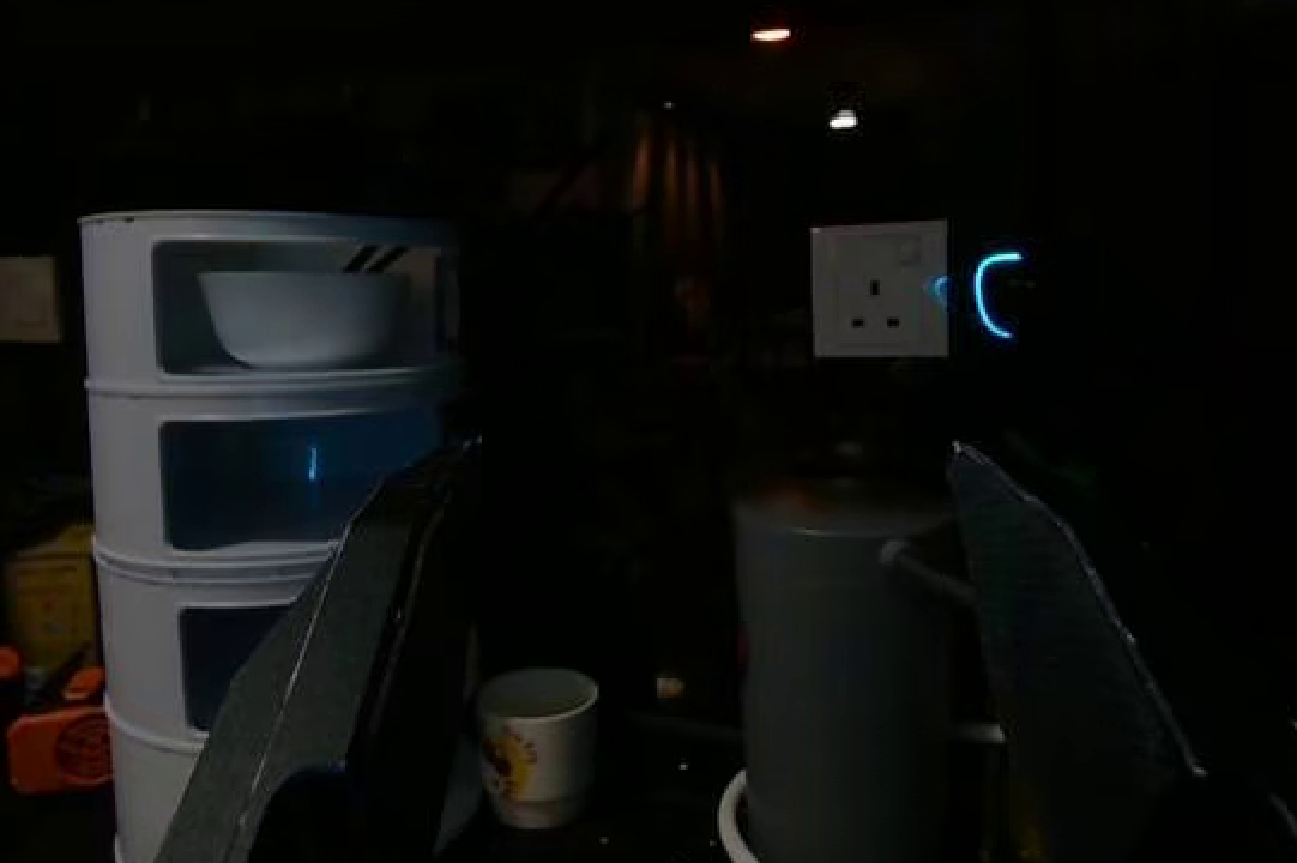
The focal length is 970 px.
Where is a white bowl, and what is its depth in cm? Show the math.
Pixel: (281, 320)
Endpoints: (212, 320), (396, 320)
Apparent span = 396 - 212 = 184 px
Real span: about 10.3 cm
Depth = focal length * real span / apparent span = 970 * 10.3 / 184 = 54.3 cm
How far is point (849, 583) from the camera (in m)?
0.486
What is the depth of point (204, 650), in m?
0.531
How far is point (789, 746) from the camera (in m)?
0.502
